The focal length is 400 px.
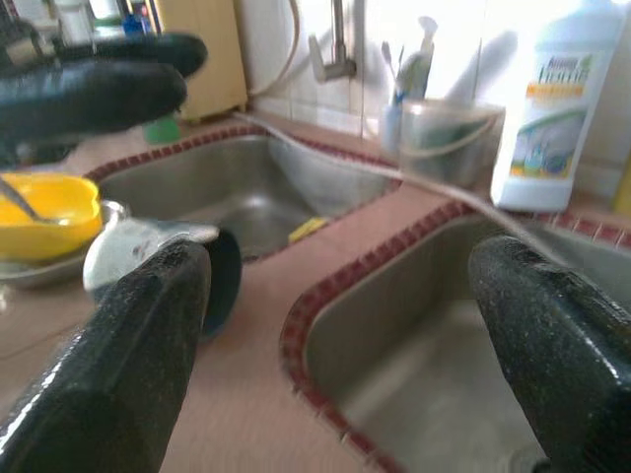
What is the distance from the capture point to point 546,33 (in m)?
0.338

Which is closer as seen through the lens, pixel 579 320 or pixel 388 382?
pixel 579 320

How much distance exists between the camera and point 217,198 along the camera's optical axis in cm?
78.2

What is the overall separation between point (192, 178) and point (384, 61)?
39.5 cm

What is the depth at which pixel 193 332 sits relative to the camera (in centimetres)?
8.5

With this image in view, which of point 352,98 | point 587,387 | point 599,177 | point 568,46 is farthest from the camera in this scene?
point 352,98

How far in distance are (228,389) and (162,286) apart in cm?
20.8

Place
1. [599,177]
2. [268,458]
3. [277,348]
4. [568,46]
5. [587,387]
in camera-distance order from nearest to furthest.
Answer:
[587,387] → [268,458] → [277,348] → [568,46] → [599,177]

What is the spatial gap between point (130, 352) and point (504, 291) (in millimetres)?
72

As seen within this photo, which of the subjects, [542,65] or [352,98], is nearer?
[542,65]

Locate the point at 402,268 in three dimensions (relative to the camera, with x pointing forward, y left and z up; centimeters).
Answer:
(40.2, -8.9, -3.7)

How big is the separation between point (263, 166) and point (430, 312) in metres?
0.437

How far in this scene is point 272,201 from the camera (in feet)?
2.574

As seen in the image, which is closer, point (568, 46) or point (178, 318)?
point (178, 318)

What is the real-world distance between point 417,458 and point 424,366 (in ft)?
0.349

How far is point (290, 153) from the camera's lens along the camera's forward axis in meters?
0.709

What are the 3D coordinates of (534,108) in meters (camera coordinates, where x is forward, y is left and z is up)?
(0.368, -0.206, 0.115)

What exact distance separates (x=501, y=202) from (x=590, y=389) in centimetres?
40.5

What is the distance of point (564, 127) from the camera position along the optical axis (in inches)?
14.48

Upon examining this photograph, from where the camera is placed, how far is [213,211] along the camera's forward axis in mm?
777

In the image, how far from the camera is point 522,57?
14.20 inches

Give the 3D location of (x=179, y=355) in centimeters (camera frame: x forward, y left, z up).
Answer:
(7.6, 2.6, -2.4)

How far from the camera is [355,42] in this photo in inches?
24.33
